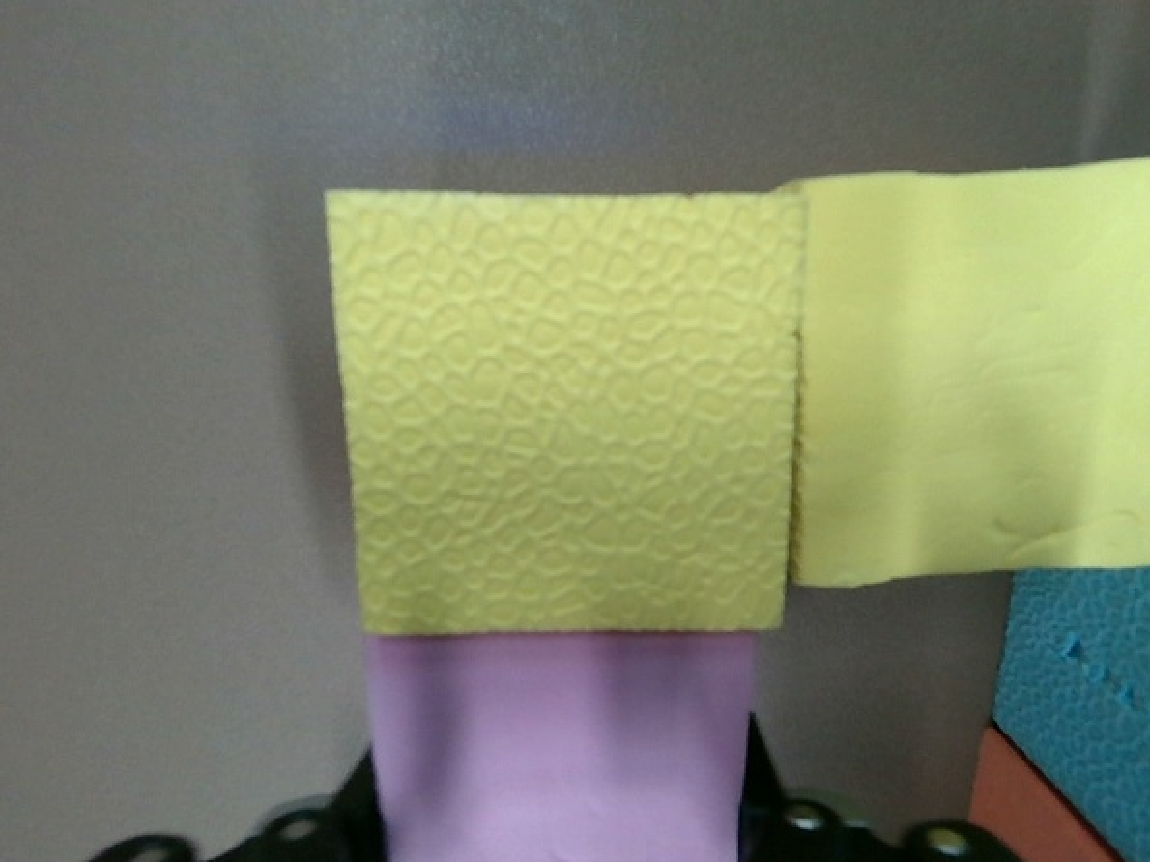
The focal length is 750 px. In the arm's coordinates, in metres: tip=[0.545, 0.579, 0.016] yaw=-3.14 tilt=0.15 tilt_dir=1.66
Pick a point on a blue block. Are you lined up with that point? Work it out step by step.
Blue block: pixel (1121, 718)
Going straight down, the gripper lands at: (573, 739)
Gap right in the picture ≈ 0.104 m
Gap up in the picture ≈ 0.018 m
Picture right, in the arm's axes = (cos(yaw), sin(yaw)) = (cos(-3.14), sin(-3.14)) = (-1.000, -0.002)
Picture up, in the arm's axes = (-sin(yaw), cos(yaw)) = (0.002, -1.000)
Move = gap right * picture right + gap up * picture up = 0.104 * (-1.000, -0.002) + 0.018 * (0.002, -1.000) = (-0.104, -0.018) m
Goal = tip + move = (0.545, 0.579) + (-0.104, -0.018) = (0.441, 0.561) m
Length of the move = sqrt((-0.104)^2 + (-0.018)^2) = 0.106 m
Lined up (within 0.02 m)? 0.106 >= 0.02, so no
